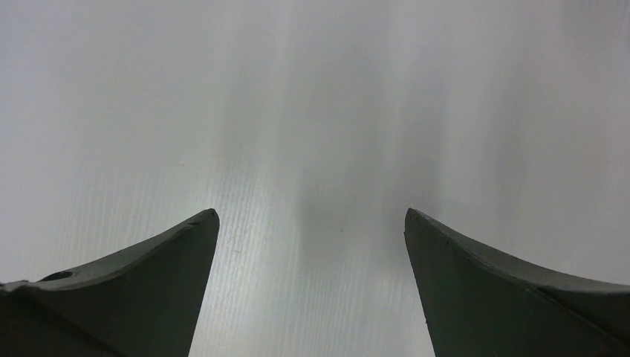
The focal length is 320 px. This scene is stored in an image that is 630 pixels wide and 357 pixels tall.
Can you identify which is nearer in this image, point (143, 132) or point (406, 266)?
point (406, 266)

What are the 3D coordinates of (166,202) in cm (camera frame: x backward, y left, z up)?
(-23.1, 10.6, -1.6)

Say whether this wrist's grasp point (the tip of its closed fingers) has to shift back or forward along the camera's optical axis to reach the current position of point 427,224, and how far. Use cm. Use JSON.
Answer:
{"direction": "back", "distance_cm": 2.7}

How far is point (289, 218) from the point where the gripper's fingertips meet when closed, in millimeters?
73

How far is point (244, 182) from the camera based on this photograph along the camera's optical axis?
225 millimetres

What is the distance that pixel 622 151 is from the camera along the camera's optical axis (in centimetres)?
19.7

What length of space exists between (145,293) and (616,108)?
271 mm

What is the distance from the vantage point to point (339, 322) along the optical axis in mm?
213

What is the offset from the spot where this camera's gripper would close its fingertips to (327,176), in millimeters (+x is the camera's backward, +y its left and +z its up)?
(-69, -11, 19)

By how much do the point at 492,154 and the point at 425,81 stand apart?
6.4 cm

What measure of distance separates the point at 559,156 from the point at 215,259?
0.236 meters

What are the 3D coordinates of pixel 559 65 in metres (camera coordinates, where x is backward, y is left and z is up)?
(-0.204, -0.158, 0.073)

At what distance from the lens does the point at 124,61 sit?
0.241 metres

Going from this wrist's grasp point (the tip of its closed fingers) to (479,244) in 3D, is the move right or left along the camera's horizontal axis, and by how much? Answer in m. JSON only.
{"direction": "right", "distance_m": 0.054}

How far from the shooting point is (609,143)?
0.650 feet

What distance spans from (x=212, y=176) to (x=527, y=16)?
237mm

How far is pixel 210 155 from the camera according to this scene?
229 mm

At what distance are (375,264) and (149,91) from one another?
0.670 ft

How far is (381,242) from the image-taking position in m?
0.212

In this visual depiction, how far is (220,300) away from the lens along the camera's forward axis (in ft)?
0.733

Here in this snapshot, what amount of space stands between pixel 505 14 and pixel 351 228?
0.174 m

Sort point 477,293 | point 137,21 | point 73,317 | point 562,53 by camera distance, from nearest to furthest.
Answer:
point 73,317 → point 477,293 → point 562,53 → point 137,21

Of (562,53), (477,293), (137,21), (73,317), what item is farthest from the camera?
(137,21)

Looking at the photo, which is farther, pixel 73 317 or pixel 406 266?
pixel 406 266

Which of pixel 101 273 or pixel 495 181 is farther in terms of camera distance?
pixel 495 181

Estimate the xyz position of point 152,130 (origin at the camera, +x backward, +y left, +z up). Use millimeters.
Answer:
(-235, 118, 36)

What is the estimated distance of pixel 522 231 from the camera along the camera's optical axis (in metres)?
0.202
